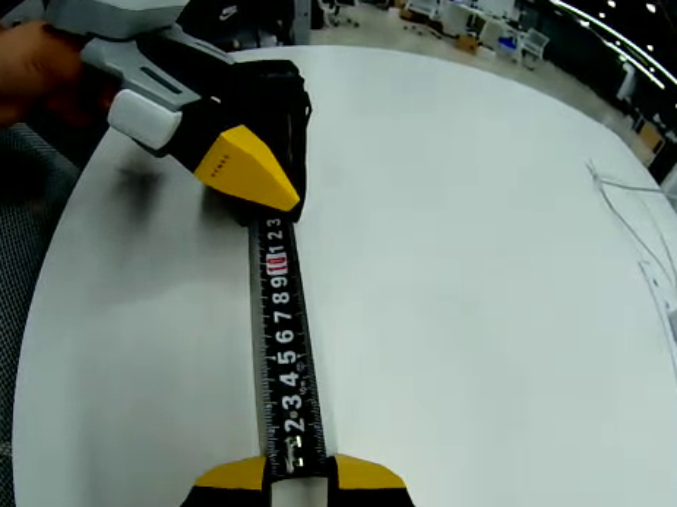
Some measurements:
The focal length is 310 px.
What's the spatial distance between the blade at (285,355) and the point at (92,225)?
17.8 cm
What is the Euclidean distance between the point at (103,487) and the point at (490,421)?
20.1 cm
Distance of the point at (92,225) from the lens?
17.3 cm
distance from camera to the blade at (285,355)?
11.8 cm
Is the point at (454,145) less than 11 cm from the camera? Reply YES or NO.
NO
Determine whether the point at (196,357) is positioned farther from the camera than the point at (335,212). Reply YES or NO.
NO
